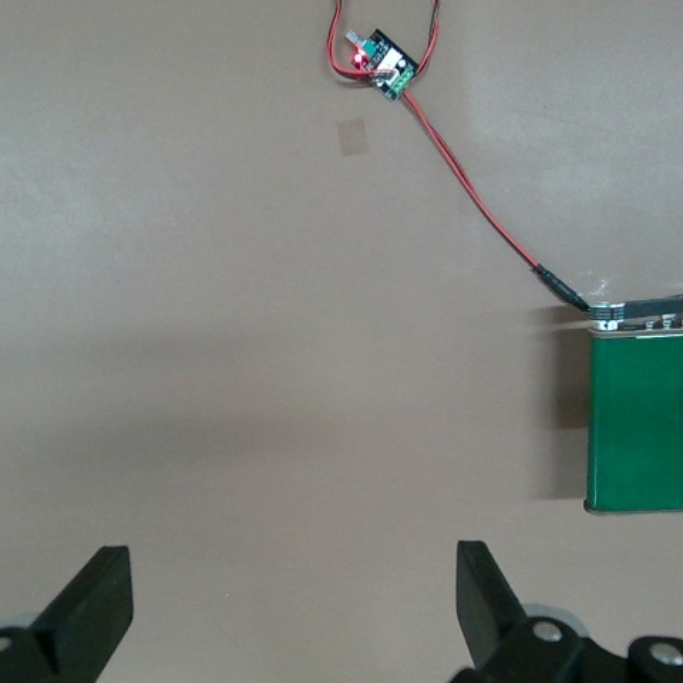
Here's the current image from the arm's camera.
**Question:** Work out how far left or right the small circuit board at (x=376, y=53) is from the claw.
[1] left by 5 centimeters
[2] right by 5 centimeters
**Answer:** 2

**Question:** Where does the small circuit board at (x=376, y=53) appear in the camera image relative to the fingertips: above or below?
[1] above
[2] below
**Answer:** 1

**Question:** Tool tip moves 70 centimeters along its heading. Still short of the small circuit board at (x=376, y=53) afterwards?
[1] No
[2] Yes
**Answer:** 1

